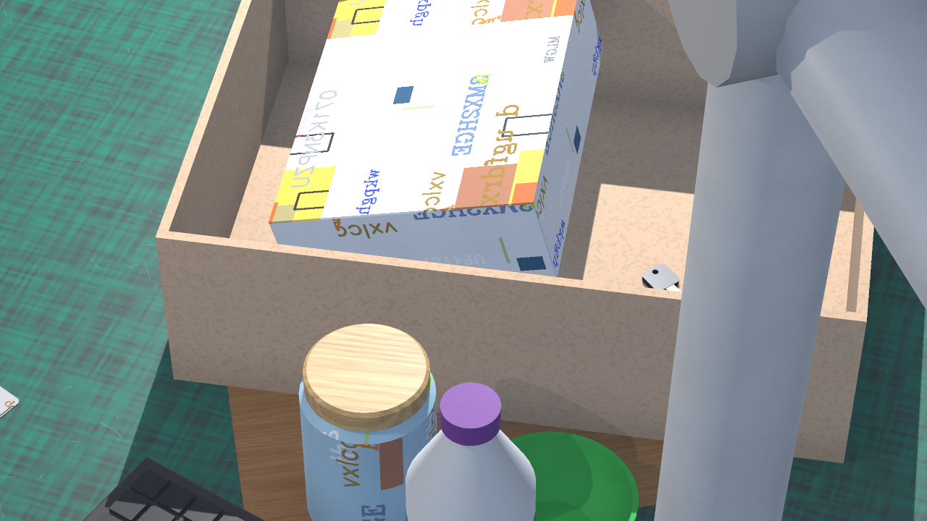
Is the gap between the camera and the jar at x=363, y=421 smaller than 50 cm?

No

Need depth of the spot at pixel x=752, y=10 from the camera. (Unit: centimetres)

73

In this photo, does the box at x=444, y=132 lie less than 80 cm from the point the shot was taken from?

No

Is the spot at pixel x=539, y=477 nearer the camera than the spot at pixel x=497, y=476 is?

No

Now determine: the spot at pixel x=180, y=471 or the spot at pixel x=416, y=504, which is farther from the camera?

spot at pixel x=180, y=471

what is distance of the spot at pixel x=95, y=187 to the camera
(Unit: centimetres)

161

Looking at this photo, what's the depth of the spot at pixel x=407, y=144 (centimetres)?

149

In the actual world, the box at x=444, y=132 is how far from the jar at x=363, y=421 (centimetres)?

24

